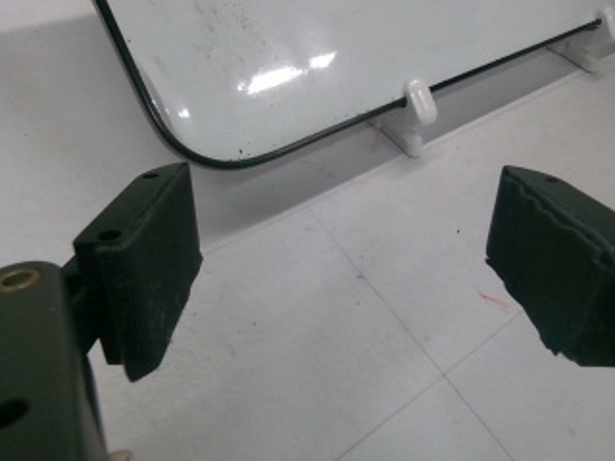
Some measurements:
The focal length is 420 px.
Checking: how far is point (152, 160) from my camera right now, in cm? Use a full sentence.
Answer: The estimated depth of point (152, 160) from the camera is 20.2 cm.
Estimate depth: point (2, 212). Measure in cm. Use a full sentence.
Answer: The camera is separated from point (2, 212) by 17.8 cm.
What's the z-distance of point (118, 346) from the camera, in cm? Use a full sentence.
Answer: The depth of point (118, 346) is 7.9 cm.
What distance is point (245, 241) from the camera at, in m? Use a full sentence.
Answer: Point (245, 241) appears at a camera distance of 0.179 m.
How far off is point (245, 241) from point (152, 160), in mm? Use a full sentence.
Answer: The Euclidean distance from point (152, 160) to point (245, 241) measures 65 mm.
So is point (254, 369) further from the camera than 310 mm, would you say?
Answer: No
